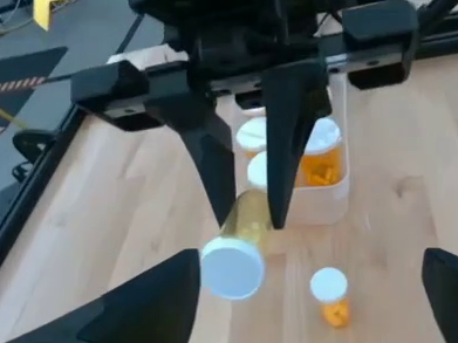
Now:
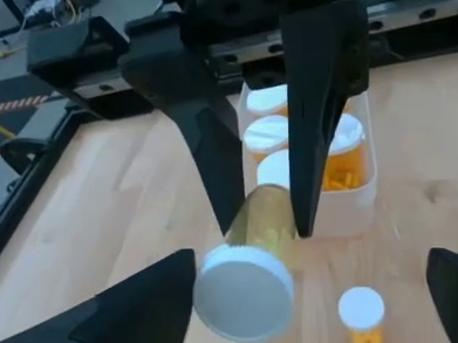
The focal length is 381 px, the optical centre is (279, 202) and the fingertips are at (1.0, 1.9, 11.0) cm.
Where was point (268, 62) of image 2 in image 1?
[254, 93]
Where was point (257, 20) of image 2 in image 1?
[245, 67]
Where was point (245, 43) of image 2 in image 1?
[237, 81]
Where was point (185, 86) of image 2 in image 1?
[192, 117]
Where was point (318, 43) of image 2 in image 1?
[289, 91]
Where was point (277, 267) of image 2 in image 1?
[256, 252]
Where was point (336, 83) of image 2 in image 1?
[303, 115]
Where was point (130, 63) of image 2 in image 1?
[151, 101]
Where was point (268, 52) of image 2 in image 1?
[254, 87]
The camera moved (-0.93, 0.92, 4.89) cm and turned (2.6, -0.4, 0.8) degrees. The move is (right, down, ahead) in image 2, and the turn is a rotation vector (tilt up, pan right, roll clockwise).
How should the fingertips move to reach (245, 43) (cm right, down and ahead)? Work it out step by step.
Match in image 1: (237, 81)
Lens distortion: small
With the camera's turn undone = (237, 81) rotated by (-2.6, 0.4, -0.8) degrees = (239, 100)
Disparity in y = 100 - 43 = 57 px
Pixels from centre = 100 - 202 = -102 px
Depth = (focal length * move down - pixels from centre * move ahead) / disparity = (381 * 0.92 - (-102) * 4.89) / 57 = (350.52 - (-498.78)) / 57 = 849.3 / 57 = 14.9 cm
Right of the camera = (x - centre x) * depth / focal length = (245 - 279) * 14.9 / 381 = -1.3 cm
Down from the camera = (y - centre y) * depth / focal length = (43 - 202) * 14.9 / 381 = -6.2 cm
Offset = (right, down, depth) - fingertips = (-1.3, -6.2, 14.9) - (1.0, 1.9, 11.0) = (-2.3, -8.1, 3.9) cm
Between the fingers? no
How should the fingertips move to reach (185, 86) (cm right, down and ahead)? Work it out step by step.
Match in image 1: (192, 117)
Lens distortion: small
With the camera's turn undone = (192, 117) rotated by (-2.6, 0.4, -0.8) degrees = (195, 136)
Disparity in y = 136 - 86 = 50 px
Pixels from centre = 136 - 202 = -66 px
Depth = (focal length * move down - pixels from centre * move ahead) / disparity = (381 * 0.92 - (-66) * 4.89) / 50 = (350.52 - (-322.74)) / 50 = 673.26 / 50 = 13.5 cm
Right of the camera = (x - centre x) * depth / focal length = (185 - 279) * 13.5 / 381 = -3.3 cm
Down from the camera = (y - centre y) * depth / focal length = (86 - 202) * 13.5 / 381 = -4.1 cm
Offset = (right, down, depth) - fingertips = (-3.3, -4.1, 13.5) - (1.0, 1.9, 11.0) = (-4.3, -6.0, 2.5) cm
Between the fingers? no
